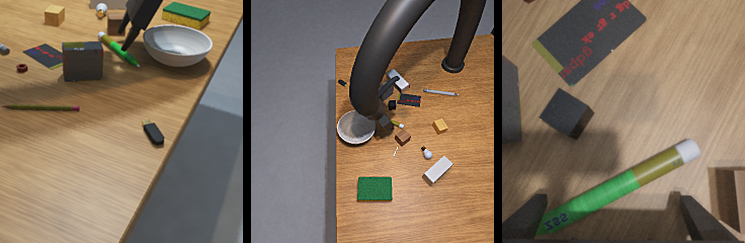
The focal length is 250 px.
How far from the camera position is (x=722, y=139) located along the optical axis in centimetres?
18.7

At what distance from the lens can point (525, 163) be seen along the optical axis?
19.3cm

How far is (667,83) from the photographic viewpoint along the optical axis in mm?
197

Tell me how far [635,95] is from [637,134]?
3.2cm

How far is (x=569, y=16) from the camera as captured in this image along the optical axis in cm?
21.2

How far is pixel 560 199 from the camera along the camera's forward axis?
18.7cm

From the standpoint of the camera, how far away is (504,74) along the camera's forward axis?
18.2 cm

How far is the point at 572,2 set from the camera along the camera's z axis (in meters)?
0.215

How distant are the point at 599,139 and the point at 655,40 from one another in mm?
93

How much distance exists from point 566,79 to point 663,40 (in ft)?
0.282

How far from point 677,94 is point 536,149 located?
119 mm

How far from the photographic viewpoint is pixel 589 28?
0.685 feet

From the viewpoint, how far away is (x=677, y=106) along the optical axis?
19.4 cm

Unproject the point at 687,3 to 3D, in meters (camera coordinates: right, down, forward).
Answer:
(0.053, -0.099, 0.208)

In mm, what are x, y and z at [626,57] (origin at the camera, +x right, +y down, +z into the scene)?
(2, -52, 203)

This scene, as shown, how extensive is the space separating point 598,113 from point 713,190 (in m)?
0.103

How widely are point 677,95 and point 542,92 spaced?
4.27 inches

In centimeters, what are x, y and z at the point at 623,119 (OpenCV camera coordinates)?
(0.0, -0.1, 19.4)
